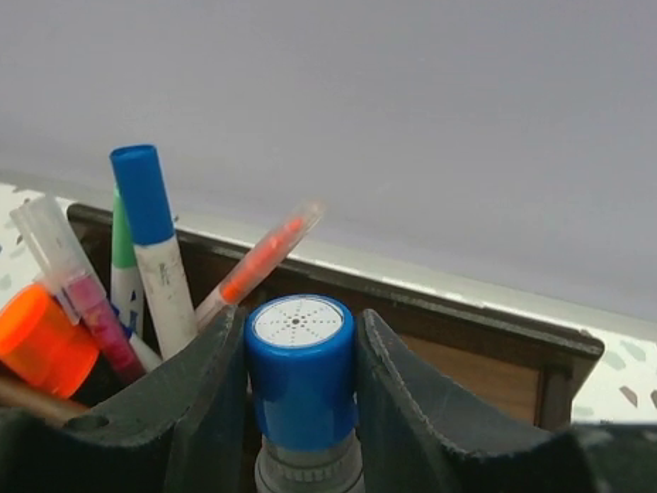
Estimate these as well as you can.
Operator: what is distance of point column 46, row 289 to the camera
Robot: approximately 0.185 meters
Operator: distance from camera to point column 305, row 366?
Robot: approximately 0.125 meters
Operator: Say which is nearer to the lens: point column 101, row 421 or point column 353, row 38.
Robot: point column 101, row 421
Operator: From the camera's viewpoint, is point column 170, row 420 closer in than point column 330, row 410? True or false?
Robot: true
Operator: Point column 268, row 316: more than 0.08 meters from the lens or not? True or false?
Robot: true
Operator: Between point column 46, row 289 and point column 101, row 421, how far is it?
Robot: approximately 0.129 meters
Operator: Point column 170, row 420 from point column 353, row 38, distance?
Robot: approximately 0.295 meters
